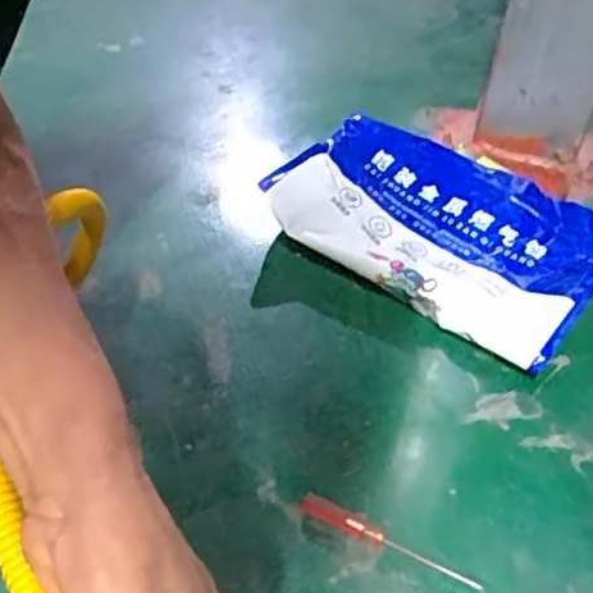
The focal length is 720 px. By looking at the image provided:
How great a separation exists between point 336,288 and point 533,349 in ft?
0.590

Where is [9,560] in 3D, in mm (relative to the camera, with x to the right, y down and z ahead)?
(-122, 112, 293)

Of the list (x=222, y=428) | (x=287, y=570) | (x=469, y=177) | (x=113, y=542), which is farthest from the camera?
(x=469, y=177)

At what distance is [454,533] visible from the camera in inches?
18.67

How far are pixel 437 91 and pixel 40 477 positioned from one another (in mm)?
754

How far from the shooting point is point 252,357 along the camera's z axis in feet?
1.874

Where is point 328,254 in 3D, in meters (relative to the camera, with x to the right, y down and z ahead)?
(0.027, -0.036, 0.626)

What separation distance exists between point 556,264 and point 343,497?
28.7cm

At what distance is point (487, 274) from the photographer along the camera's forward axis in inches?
24.29

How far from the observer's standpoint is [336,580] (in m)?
0.439

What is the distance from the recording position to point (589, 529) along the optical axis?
480mm

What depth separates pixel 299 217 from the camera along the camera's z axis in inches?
25.15

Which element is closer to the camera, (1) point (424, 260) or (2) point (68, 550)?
(2) point (68, 550)

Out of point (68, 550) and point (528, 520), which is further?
point (528, 520)

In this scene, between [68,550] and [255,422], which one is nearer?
[68,550]

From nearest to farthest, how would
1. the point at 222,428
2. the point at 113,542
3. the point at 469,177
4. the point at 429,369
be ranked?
the point at 113,542 → the point at 222,428 → the point at 429,369 → the point at 469,177

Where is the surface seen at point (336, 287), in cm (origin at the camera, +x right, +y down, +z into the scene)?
(3.6, -0.7, 65.3)

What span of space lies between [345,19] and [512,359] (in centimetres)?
75.3

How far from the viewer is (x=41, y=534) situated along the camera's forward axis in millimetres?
265

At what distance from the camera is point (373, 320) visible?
24.55 inches

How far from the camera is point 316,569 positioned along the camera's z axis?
1.456ft

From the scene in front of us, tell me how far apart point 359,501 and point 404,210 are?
0.289 meters

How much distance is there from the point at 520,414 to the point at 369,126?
0.329 m
